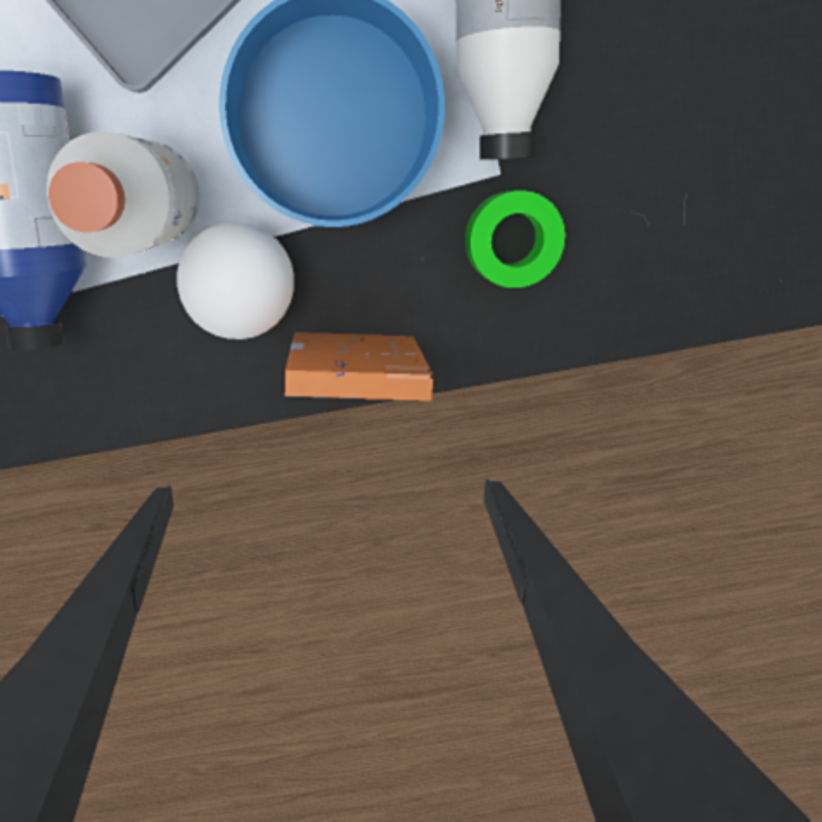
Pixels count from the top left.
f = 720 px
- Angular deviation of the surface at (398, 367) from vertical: 1 deg
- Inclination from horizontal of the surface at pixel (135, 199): 56 deg
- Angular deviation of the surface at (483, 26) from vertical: 51 deg
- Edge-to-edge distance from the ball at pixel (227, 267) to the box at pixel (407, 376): 0.6 in
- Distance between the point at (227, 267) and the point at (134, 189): 2.6 in
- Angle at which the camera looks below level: 71 deg
